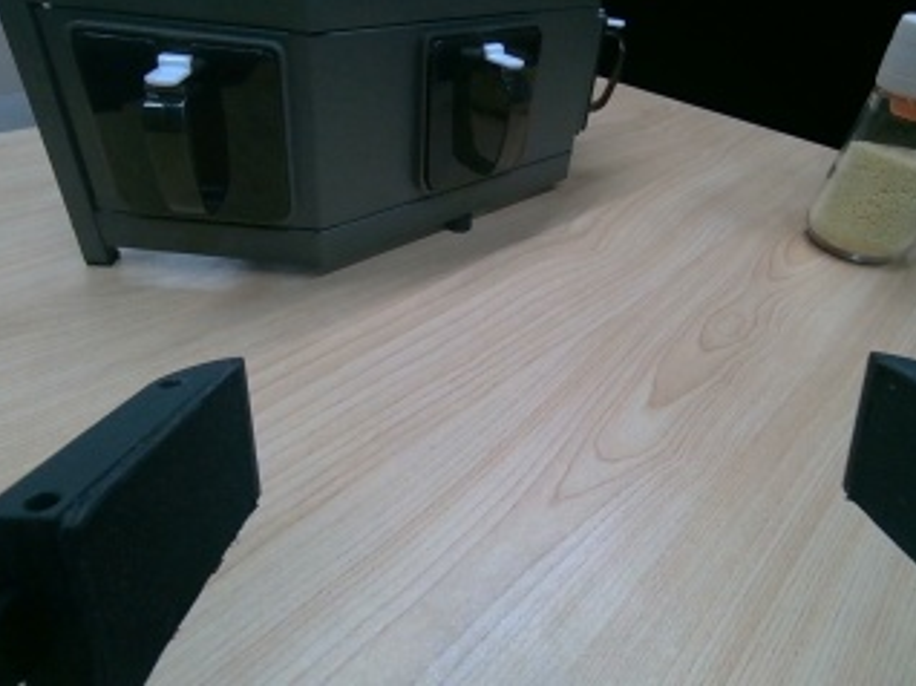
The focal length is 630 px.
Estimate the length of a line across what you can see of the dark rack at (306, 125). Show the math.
Real size ~ 36.0 cm
Opposite edges: (41, 132), (577, 132)
Size in pixels = 577 - 41 = 536 px
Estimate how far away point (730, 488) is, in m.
0.27
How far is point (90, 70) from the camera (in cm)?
29.5
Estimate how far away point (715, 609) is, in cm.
22.4
